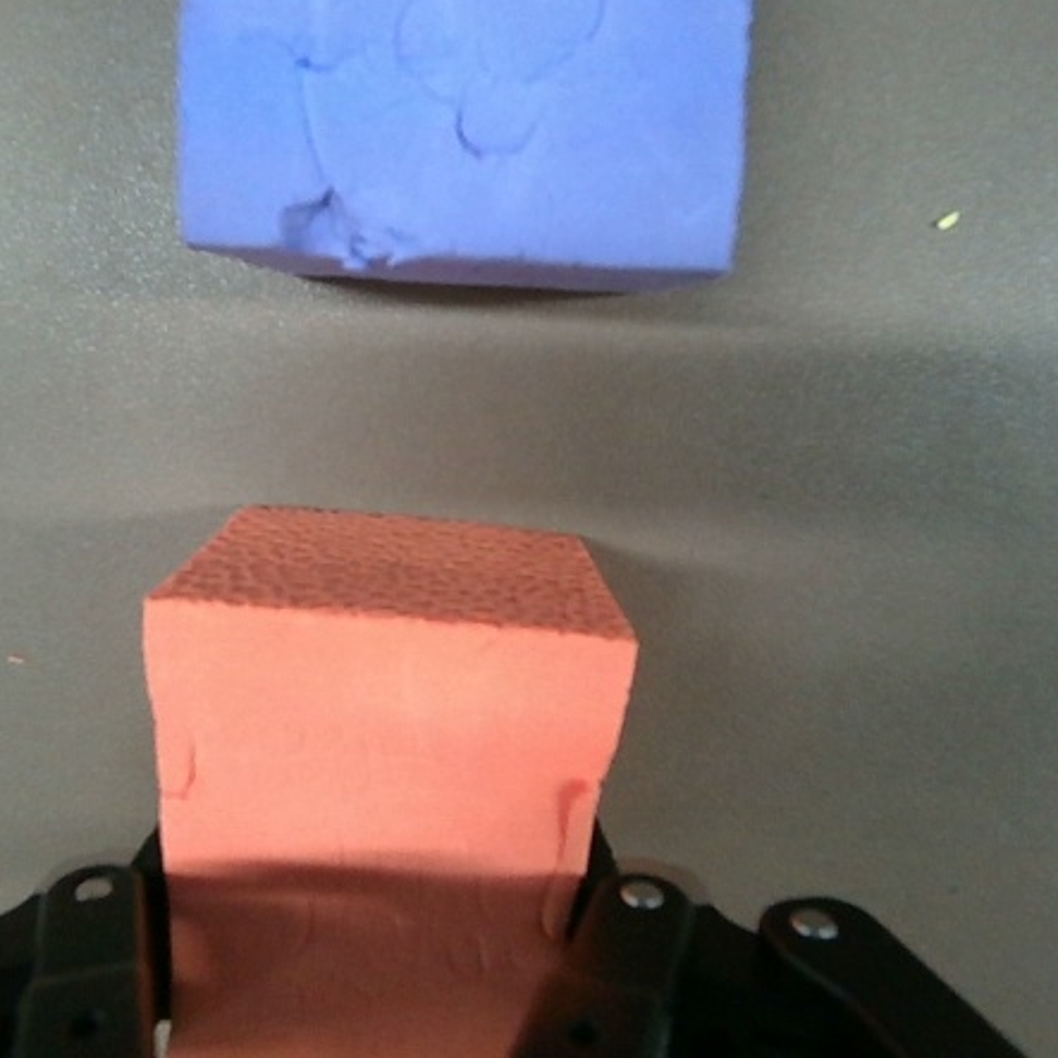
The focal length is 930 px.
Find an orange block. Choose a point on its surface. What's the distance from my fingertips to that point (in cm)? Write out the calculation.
Where the fingertips would meet: at (388, 845), depth ~ 16.4 cm
Orange block: at (388, 693), depth ~ 11.3 cm
Forward = object depth - fingertip depth = 11.3 - 16.4 = -5.1 cm
Right of the fingertips ~ 0.3 cm
Down from the fingertips ~ -3.8 cm
Distance = sqrt(forward**2 + right**2 + down**2) = sqrt((-5.1)**2 + 0.3**2 + (-3.8)**2) = 6.4 cm
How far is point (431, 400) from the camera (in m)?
0.165
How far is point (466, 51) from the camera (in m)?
0.098
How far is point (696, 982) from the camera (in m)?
0.106
